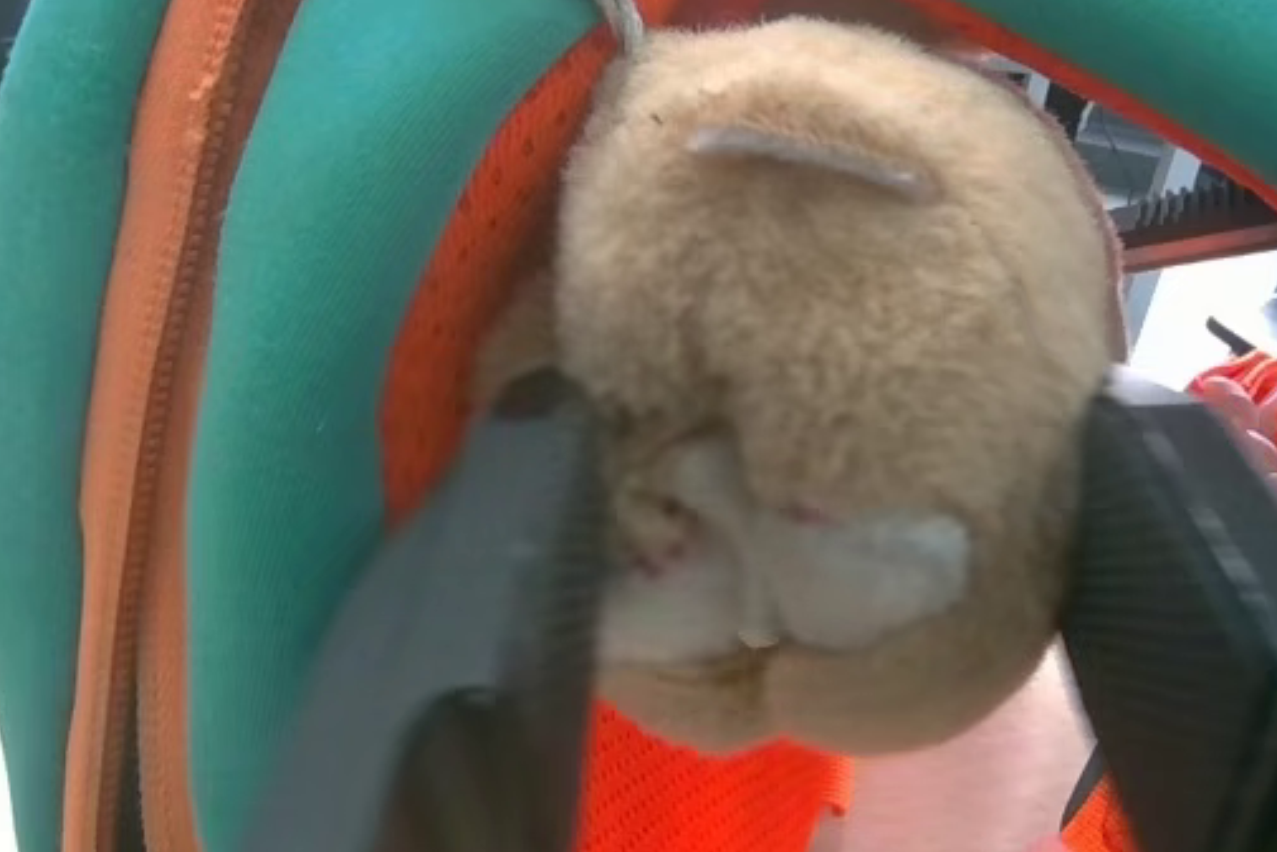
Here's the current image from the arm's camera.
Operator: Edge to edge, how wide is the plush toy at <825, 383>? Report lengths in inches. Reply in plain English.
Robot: To grasp the plush toy at <825, 383>, the gripper must open about 2.0 in.
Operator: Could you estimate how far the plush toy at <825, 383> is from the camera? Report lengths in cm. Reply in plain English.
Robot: The range from the camera to the plush toy at <825, 383> is 7.8 cm.
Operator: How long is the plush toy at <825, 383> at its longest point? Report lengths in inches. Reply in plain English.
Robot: The true length of the plush toy at <825, 383>, not its pixel size, is 2.8 in.
